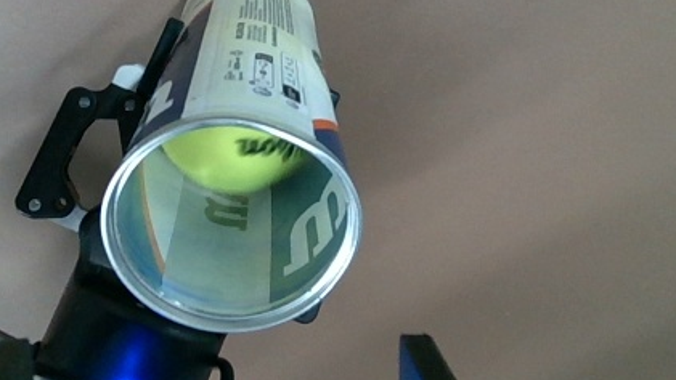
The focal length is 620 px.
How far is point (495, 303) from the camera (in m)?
0.493
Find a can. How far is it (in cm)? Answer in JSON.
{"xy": [220, 258], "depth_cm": 22.6}
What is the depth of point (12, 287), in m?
0.466
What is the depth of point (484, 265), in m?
0.472
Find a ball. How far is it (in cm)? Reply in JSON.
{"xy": [246, 149], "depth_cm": 23.8}
